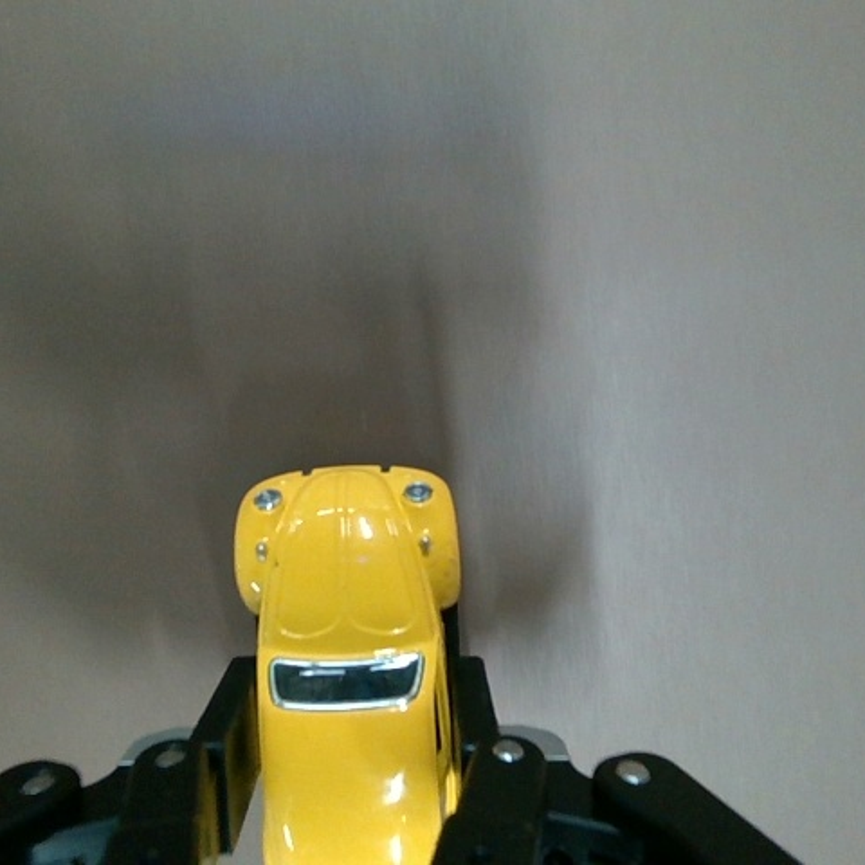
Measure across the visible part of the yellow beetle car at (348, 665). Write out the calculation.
True span ≈ 3.4 cm
Edge pixels: (258, 665), (446, 665)
Apparent span = 446 − 258 = 188 px
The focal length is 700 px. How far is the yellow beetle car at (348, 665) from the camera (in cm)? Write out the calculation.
Distance from the camera = focal length × true span / apparent span = 700 × 3.4 / 188 = 12.7 cm
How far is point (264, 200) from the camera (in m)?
0.148
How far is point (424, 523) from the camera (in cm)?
13.7
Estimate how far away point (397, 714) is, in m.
0.121
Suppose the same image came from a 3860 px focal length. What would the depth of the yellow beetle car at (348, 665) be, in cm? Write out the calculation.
Distance from the camera = focal length × true span / apparent span = 3860 × 3.4 / 188 = 69.8 cm
